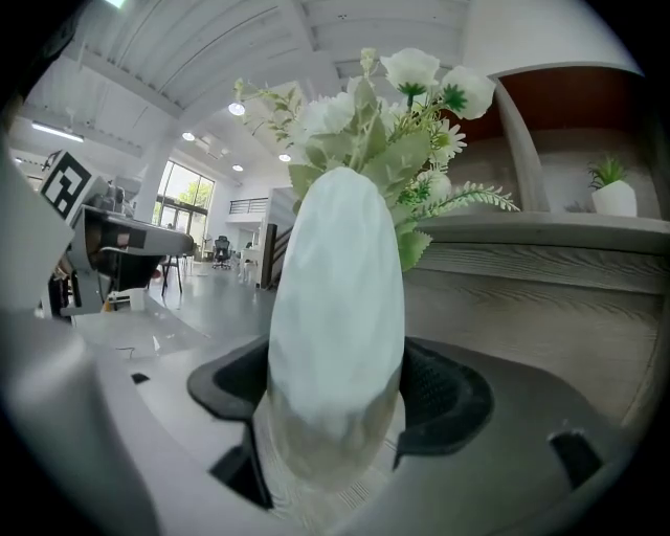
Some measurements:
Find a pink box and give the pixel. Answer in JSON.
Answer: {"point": null}
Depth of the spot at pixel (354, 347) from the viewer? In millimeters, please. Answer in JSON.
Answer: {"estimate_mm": 53}
